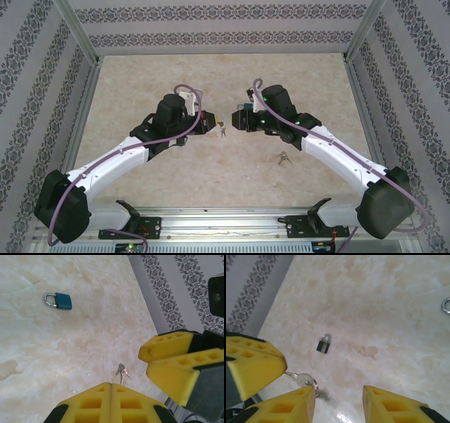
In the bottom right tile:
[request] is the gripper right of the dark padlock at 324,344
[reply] Yes.
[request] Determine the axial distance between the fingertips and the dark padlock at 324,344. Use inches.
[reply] 9.9in.
